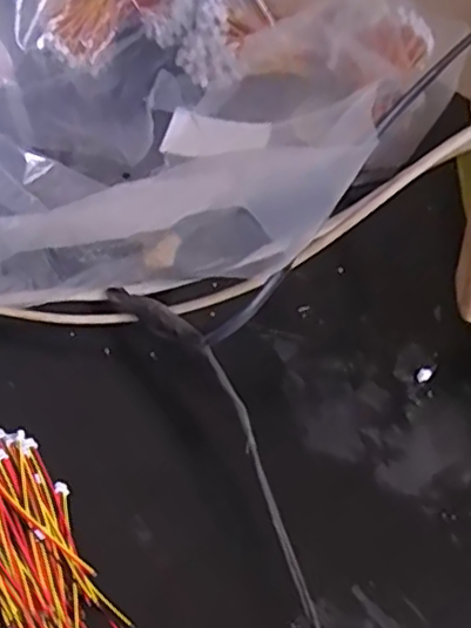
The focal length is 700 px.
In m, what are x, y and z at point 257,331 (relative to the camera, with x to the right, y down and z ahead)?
(0.010, 0.009, 0.331)

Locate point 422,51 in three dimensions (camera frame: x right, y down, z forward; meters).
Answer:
(0.102, -0.143, 0.427)

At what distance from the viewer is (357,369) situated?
323mm

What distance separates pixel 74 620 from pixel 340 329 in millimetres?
180

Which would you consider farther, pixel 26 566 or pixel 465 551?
pixel 465 551

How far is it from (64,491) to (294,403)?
0.106 m

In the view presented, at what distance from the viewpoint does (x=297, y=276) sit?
0.356 m

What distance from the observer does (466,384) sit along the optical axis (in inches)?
12.67

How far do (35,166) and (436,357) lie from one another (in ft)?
0.698

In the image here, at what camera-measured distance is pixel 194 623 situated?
0.240m

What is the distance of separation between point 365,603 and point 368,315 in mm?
143

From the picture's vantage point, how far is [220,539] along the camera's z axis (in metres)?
0.263

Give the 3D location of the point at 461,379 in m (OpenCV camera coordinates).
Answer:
(0.100, 0.031, 0.323)

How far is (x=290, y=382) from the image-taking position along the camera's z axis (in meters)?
0.315

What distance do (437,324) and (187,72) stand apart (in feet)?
0.712

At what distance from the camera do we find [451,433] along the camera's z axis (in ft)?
0.992

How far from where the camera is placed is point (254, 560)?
25.7 centimetres

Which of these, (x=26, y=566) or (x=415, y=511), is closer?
(x=26, y=566)

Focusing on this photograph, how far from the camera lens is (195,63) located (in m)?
0.441
